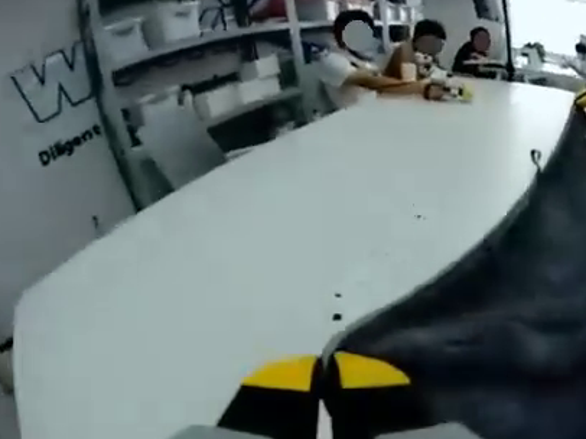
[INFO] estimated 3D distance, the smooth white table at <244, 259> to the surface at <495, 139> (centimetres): 71.0
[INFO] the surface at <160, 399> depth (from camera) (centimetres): 27.9
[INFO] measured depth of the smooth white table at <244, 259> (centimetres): 46.8
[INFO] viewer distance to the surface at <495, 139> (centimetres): 66.9
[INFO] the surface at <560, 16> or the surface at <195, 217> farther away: surface at <560, 16>
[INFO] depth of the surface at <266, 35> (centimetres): 269.3
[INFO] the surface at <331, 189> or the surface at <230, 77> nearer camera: surface at <331, 189>
